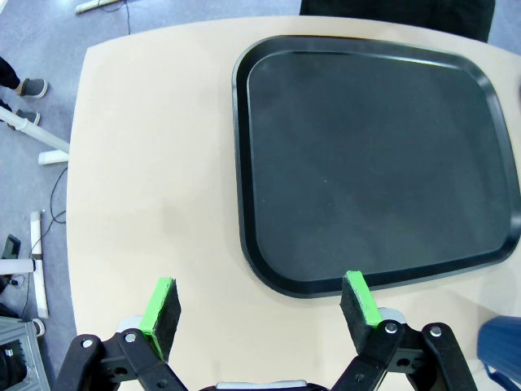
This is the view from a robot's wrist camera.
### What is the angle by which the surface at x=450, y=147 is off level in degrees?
0

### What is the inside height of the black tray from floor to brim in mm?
11

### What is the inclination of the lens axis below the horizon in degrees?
81

